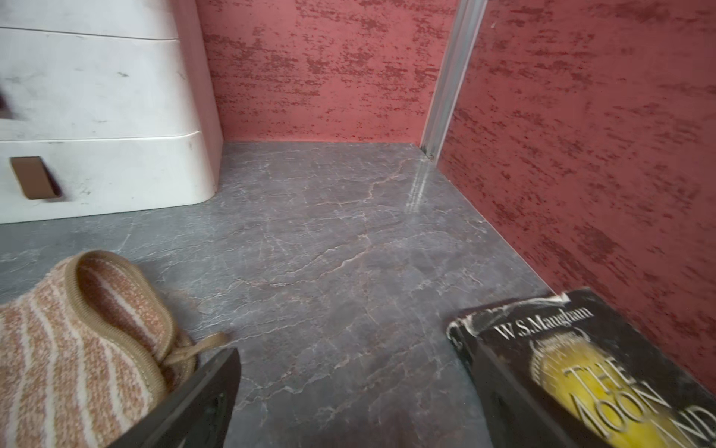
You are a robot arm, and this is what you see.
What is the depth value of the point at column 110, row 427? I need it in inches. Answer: Estimated at 5.2 in.
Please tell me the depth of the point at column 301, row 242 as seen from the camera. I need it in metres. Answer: Maybe 0.276 m.
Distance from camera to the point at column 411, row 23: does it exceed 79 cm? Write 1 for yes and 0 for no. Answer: 0
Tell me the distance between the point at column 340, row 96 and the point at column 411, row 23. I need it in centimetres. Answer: Straight line: 16.2 cm.
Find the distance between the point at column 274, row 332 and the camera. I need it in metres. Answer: Its depth is about 0.198 m.
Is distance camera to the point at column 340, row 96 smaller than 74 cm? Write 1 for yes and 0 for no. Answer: 1
